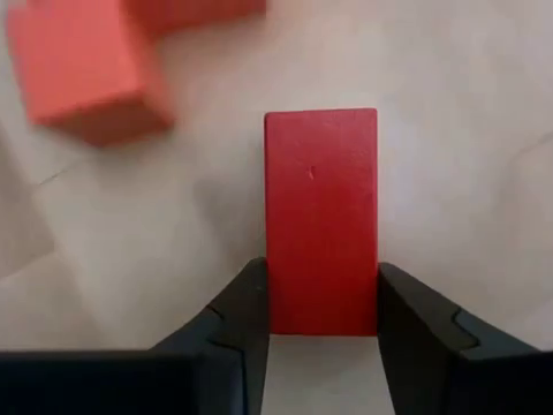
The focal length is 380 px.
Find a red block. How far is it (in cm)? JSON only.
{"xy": [319, 142], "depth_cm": 9.8}
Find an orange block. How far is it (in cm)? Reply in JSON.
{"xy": [96, 97], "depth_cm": 9.3}
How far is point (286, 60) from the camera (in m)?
0.12
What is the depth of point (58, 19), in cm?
9.4
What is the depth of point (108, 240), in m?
0.12
